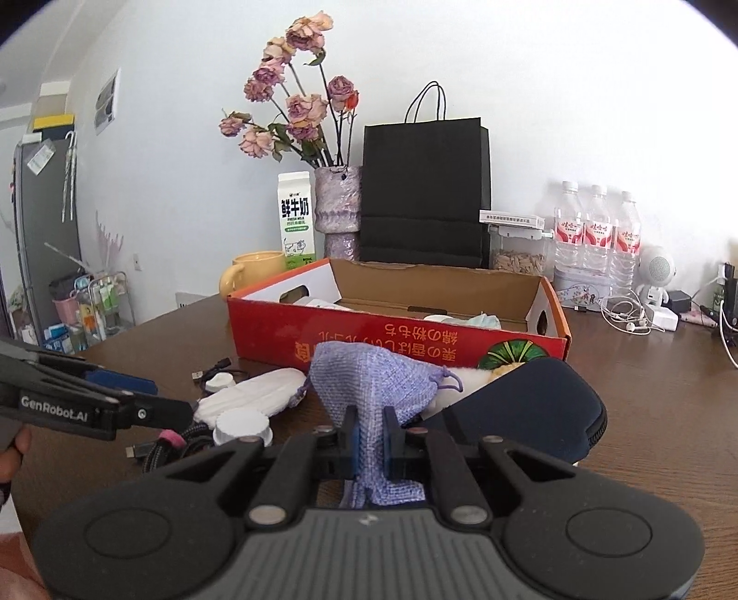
[request] how far is the spot at 223,407 from the spot at 486,322 in real life
[millimeters]
[reply] about 231 mm
[request] How far does the camera sit from the spot at 223,407? [millimeters]
[reply] about 244 mm
[request] Estimate the distance from the camera to the spot at 246,213. [millimeters]
[reply] about 980 mm
[request] Estimate the camera's range to the spot at 309,188. [millimeters]
[reply] about 680 mm
[request] Which object lies further away from the lens, the spot at 579,165 or the spot at 486,322?
[reply] the spot at 579,165
[request] Say which is nearer to the lens: the spot at 456,256 or the spot at 569,338.
[reply] the spot at 569,338
